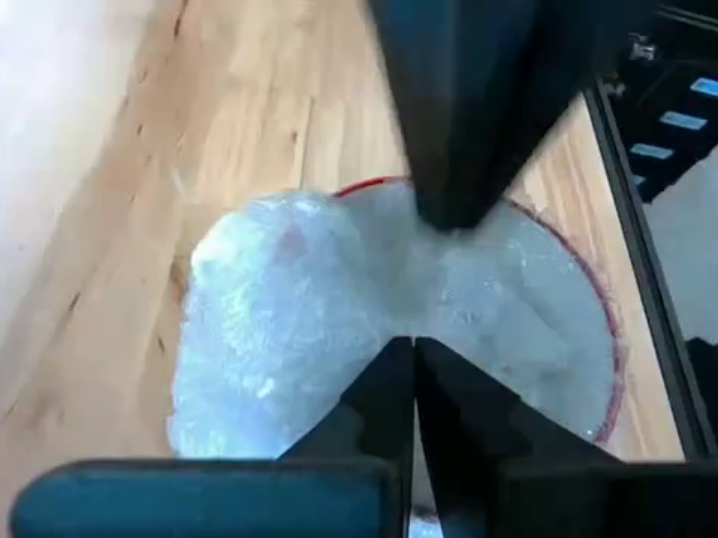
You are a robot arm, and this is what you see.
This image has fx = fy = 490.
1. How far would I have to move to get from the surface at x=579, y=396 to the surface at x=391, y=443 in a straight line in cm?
7.9
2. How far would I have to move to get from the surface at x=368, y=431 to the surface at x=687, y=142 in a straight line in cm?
53.2
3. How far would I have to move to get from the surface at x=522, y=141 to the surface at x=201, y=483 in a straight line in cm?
10.1
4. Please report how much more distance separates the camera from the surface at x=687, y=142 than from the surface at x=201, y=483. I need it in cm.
42.9
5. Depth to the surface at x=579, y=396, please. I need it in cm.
12.0
